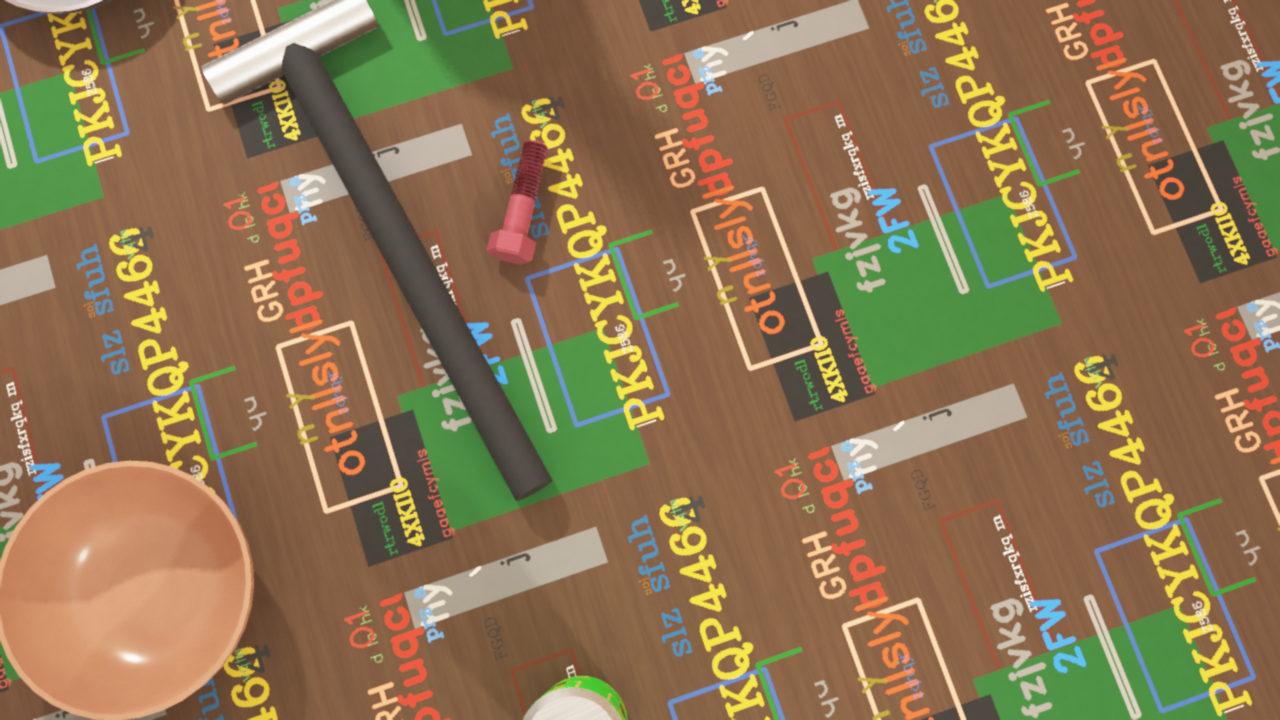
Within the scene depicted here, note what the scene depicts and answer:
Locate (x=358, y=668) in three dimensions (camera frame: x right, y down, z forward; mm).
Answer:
(-165, 181, 746)

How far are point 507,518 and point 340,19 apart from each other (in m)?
0.33

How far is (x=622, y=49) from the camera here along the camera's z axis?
2.706 feet

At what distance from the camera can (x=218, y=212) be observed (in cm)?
80.1

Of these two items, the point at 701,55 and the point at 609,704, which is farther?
the point at 701,55

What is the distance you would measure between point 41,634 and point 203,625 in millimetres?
87

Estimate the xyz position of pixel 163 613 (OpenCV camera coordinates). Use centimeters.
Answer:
(-28.0, 14.9, 74.7)

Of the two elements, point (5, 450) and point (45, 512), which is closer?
point (45, 512)

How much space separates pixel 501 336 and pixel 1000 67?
366 millimetres

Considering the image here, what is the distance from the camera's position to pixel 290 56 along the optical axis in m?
0.80

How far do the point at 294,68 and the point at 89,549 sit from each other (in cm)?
31.6

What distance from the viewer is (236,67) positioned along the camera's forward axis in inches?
31.19

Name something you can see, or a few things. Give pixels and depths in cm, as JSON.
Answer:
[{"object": "bolt", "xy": [520, 208], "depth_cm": 78.2}, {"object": "hammer", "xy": [383, 216], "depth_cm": 77.5}]

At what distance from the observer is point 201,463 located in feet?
2.52

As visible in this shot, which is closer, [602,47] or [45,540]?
[45,540]

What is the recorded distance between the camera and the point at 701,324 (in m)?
0.79

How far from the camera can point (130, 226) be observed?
2.620 feet

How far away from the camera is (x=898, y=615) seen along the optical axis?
2.475 ft
